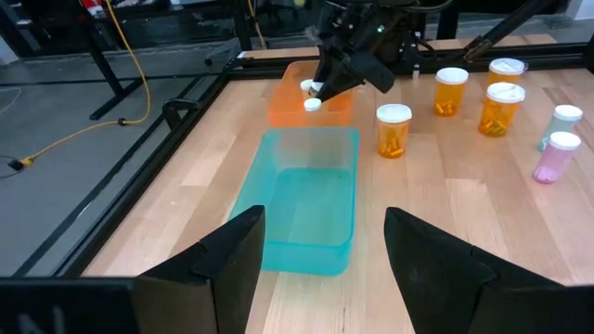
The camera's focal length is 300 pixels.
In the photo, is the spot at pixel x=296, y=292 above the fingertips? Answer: no
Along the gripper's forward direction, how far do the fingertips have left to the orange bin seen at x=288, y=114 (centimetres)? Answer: 35.3
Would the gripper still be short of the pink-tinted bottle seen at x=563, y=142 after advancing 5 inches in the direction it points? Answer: yes
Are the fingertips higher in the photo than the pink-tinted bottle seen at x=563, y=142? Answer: no
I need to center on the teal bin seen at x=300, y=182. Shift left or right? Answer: left
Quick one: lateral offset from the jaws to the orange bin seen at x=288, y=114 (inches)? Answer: left by 1.1
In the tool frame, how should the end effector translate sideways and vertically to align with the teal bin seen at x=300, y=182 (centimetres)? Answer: left by 1.1, then down by 10.6
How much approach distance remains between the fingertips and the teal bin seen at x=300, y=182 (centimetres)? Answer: 29.8
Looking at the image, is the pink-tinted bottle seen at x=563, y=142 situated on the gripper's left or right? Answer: right
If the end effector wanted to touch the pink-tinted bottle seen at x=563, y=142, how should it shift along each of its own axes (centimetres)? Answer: right by 28.2, then down by 2.8, then forward by 22.5
